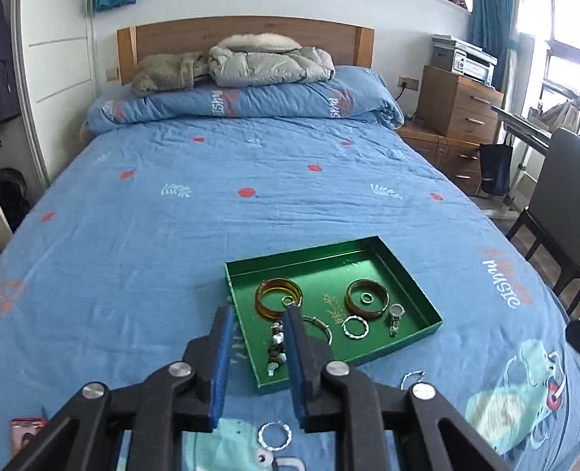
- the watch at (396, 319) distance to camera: 42 centimetres
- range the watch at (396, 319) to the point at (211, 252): 34 centimetres
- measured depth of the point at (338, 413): 7 centimetres
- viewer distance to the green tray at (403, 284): 48 centimetres
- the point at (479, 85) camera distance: 137 centimetres
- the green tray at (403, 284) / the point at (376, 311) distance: 9 centimetres
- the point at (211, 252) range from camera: 52 centimetres
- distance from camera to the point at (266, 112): 121 centimetres
